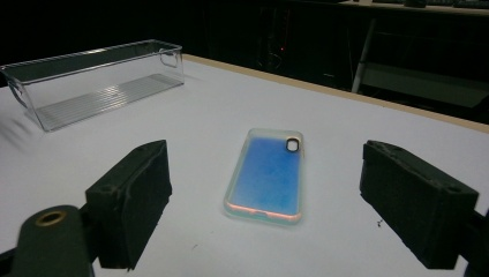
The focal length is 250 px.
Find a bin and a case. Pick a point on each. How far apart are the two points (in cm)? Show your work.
Bin: at (98, 81), depth ≈ 39.5 cm
Case: at (265, 173), depth ≈ 28.0 cm
Gap across the image ≈ 28.6 cm
Depth gap = 39.5 - 28.0 = 11.5 cm
Distance = √(gap across the image² + depth gap²) = √(28.6² + 11.5²) = 30.8 cm
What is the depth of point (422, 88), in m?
1.438
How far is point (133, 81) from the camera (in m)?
0.462
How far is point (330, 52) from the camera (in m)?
1.692
